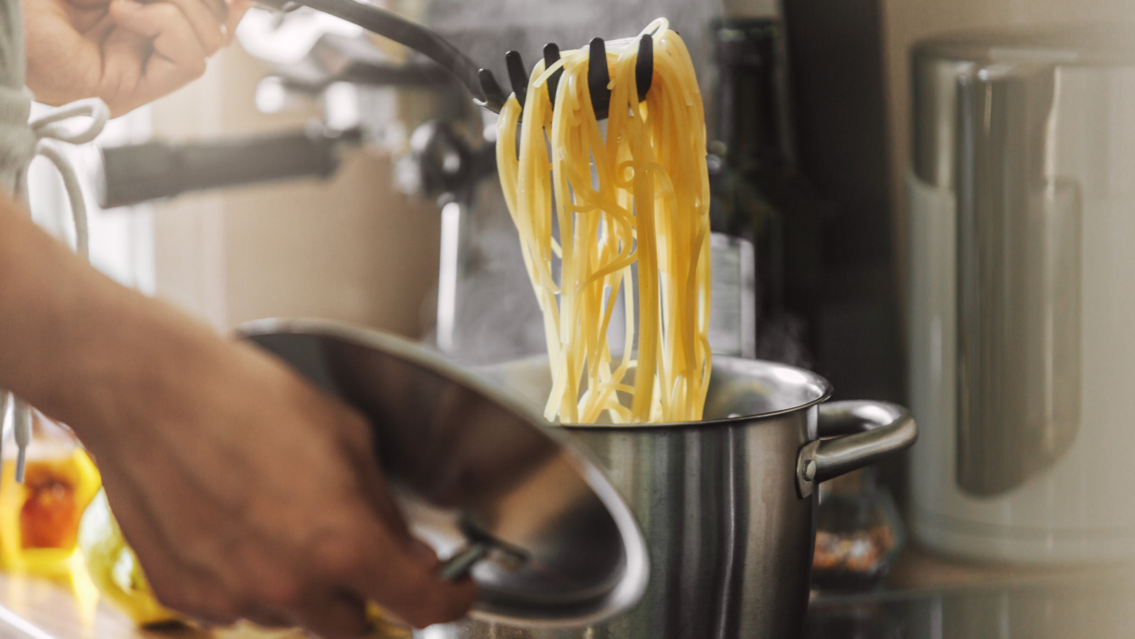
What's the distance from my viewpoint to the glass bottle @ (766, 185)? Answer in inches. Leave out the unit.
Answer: 39.6
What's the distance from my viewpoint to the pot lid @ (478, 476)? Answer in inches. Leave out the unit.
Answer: 24.1
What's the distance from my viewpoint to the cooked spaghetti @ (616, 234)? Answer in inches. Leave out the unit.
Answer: 31.7
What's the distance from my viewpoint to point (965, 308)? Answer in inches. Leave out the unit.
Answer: 36.4
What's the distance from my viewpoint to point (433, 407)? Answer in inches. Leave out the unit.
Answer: 23.4
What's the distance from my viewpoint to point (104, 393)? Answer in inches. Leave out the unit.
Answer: 23.7
